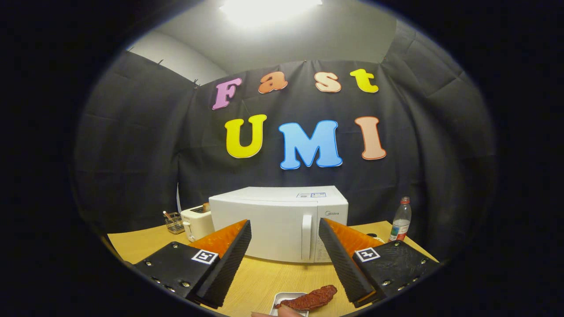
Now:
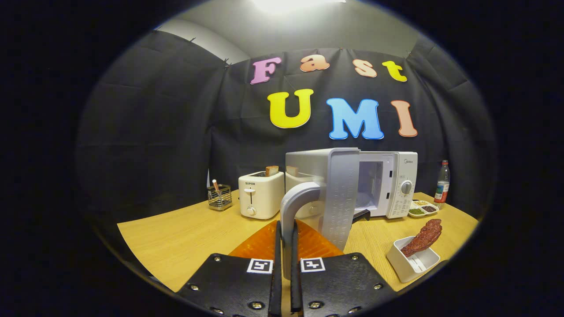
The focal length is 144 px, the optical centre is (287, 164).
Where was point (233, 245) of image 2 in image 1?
hidden
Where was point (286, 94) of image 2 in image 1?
[241, 121]
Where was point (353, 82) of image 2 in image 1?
[311, 101]
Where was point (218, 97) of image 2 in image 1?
[185, 123]
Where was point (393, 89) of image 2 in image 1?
[359, 104]
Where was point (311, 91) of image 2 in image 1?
[264, 117]
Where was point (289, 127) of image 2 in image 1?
[242, 157]
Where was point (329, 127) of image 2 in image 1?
[281, 156]
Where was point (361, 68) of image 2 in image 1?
[323, 82]
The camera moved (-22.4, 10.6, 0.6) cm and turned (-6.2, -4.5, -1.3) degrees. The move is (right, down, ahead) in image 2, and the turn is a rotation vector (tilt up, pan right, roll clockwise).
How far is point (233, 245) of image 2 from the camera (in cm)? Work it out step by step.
Same point in image 1: hidden, so can't triangulate
Depth: about 29.6 cm
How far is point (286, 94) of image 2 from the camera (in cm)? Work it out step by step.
Same point in image 1: (241, 121)
Lens distortion: too large to triangulate
Depth: about 88.4 cm
